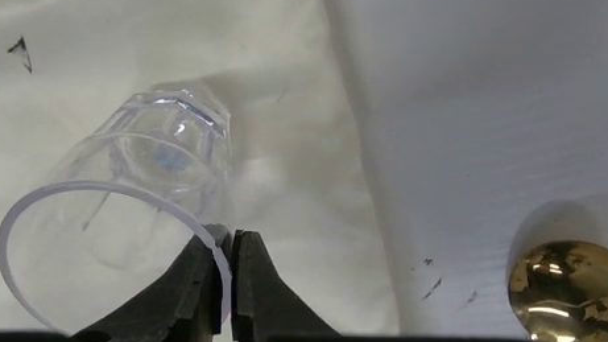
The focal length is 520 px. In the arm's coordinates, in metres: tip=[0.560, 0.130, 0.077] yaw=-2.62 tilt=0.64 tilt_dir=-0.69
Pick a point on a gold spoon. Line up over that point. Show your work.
Gold spoon: pixel (578, 296)
Spot straight below the gripper: (266, 194)
Offset right in the image: about 0.105 m
Offset up in the image: about -0.022 m
Image right, in the arm's axes = (cos(yaw), sin(yaw)) = (cos(-2.62), sin(-2.62)) = (-0.867, -0.498)
Image up, in the arm's axes = (-sin(yaw), cos(yaw)) = (0.498, -0.867)
Move = offset right * image right + offset up * image up = 0.105 * (-0.867, -0.498) + (-0.022) * (0.498, -0.867) = (-0.102, -0.033) m
Target = tip + move = (0.560, 0.130) + (-0.102, -0.033) = (0.458, 0.097) m
Distance to move = sqrt((-0.102)^2 + (-0.033)^2) = 0.107 m
Lined up before the move (within 0.02 m)? 0.107 >= 0.02, so no
